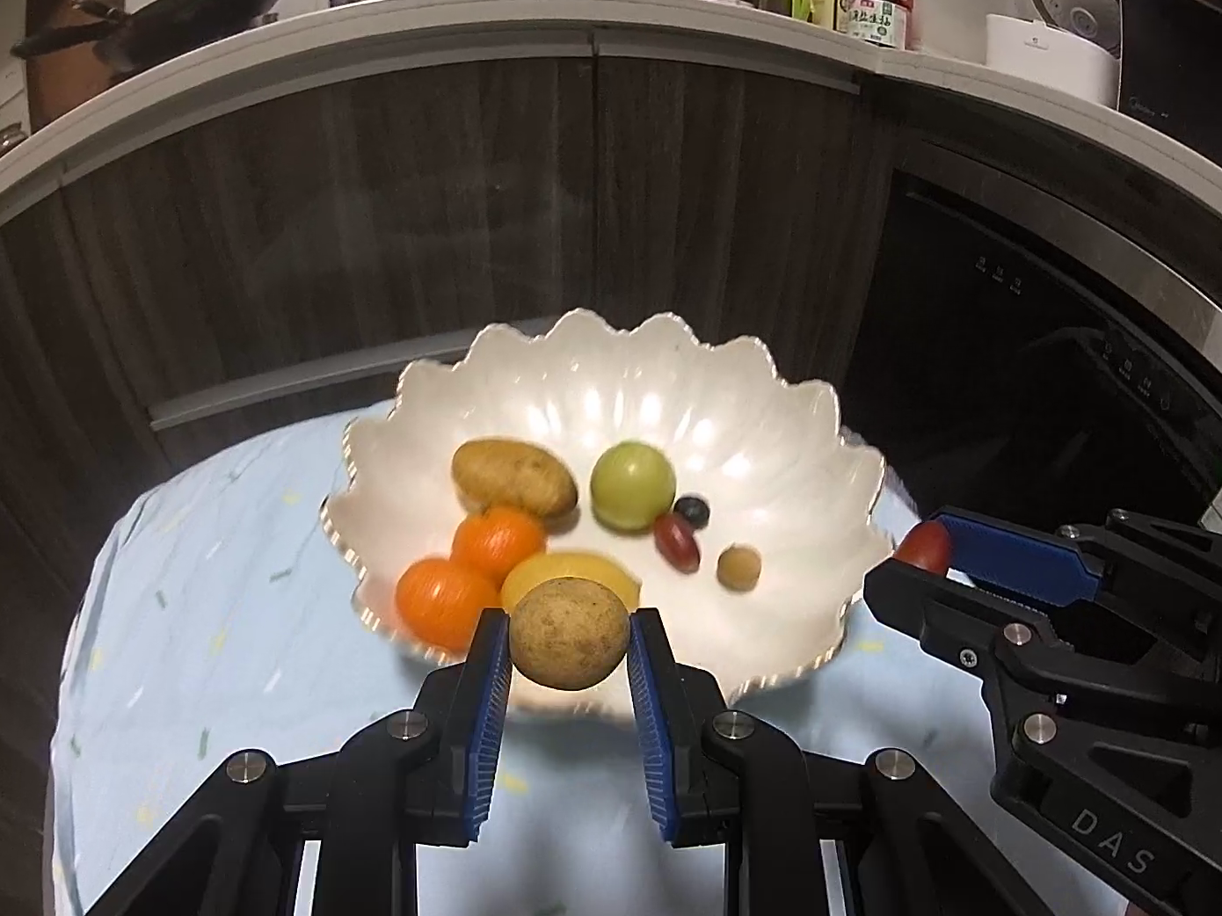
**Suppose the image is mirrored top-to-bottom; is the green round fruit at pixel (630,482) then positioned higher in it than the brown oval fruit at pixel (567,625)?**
no

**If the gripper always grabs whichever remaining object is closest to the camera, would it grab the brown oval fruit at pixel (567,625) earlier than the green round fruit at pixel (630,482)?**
yes

